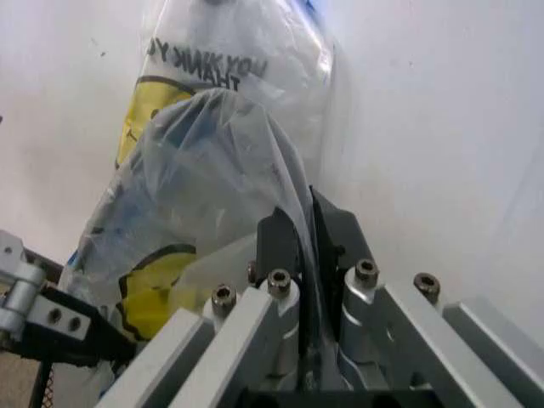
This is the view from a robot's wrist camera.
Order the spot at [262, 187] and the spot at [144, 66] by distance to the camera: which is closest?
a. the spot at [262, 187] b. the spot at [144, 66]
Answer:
a.
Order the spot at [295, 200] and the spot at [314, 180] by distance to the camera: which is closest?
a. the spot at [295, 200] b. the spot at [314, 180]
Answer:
a.
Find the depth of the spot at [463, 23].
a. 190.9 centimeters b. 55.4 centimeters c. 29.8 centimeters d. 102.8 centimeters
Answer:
c.
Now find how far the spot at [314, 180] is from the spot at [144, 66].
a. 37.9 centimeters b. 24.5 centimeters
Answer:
b.
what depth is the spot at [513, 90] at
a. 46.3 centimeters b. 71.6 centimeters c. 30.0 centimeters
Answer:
c.
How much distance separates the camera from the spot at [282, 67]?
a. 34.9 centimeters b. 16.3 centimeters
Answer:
a.
